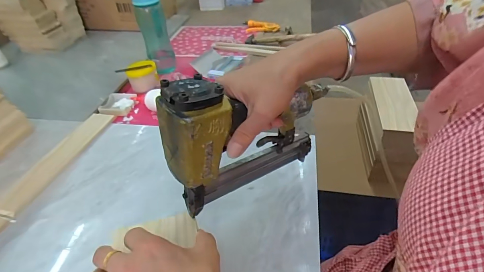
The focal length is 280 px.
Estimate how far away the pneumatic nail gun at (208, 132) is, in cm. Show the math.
Edge pixels: (160, 89), (328, 89)
Real size ~ 20.5 cm
Apparent size = 328 - 160 = 168 px
Depth = focal length * real size / apparent size = 280 * 20.5 / 168 = 34.2 cm
